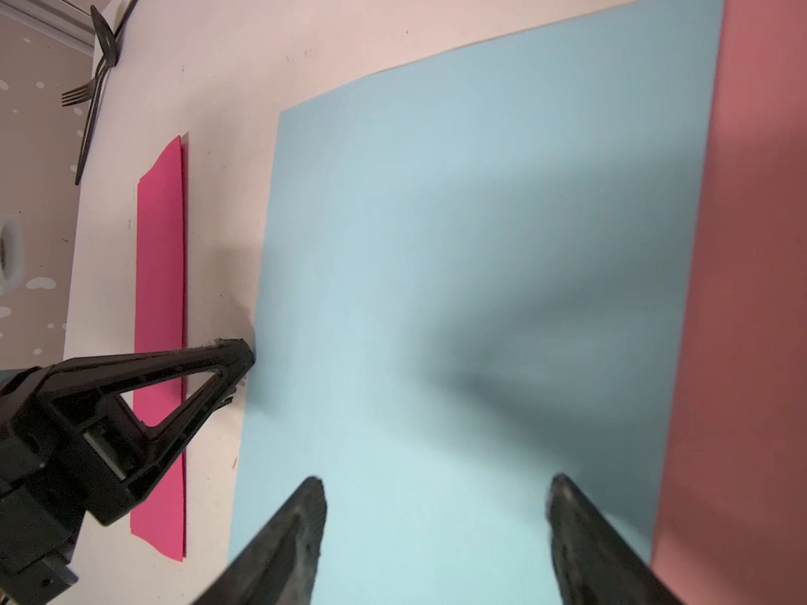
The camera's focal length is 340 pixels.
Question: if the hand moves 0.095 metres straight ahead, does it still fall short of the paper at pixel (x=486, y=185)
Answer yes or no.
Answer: No.

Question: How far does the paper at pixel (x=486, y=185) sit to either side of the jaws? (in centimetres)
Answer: right 1.4

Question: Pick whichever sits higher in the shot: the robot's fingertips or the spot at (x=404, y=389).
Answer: The spot at (x=404, y=389).

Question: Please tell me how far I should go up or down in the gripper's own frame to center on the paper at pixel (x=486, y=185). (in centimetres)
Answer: up 6.6

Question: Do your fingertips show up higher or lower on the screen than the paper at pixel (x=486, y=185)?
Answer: Lower.

